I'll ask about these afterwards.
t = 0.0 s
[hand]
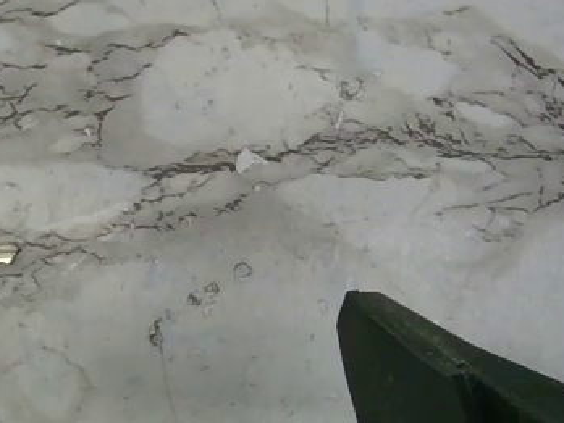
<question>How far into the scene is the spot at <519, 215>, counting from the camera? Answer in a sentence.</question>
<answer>Its depth is about 24.3 cm.</answer>
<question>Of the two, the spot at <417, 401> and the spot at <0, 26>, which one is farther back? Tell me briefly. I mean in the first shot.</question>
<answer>The spot at <0, 26>, I'd say.</answer>
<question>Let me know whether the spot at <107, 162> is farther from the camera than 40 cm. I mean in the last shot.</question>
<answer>no</answer>
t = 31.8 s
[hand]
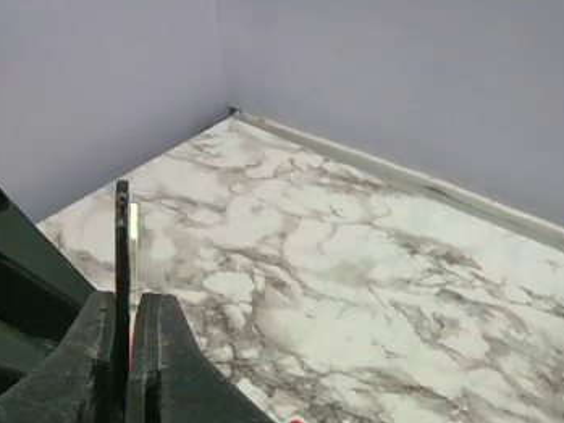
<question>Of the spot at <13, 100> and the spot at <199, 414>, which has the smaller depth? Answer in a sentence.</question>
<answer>The closer one is the spot at <199, 414>.</answer>
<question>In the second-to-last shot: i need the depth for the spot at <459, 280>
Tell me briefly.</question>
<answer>Close to 23.9 cm.</answer>
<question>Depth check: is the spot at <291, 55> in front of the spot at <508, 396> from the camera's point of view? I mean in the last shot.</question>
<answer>no</answer>
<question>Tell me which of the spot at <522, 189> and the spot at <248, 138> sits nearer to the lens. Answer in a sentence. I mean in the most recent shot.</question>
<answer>It looks like the spot at <522, 189> is nearer.</answer>
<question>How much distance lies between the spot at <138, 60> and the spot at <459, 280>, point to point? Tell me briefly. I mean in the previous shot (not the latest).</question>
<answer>Straight line: 13.1 cm.</answer>
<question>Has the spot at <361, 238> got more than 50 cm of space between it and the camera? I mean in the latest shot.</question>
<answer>yes</answer>
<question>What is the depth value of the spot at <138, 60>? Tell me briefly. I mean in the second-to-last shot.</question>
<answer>Depth: 24.4 cm.</answer>
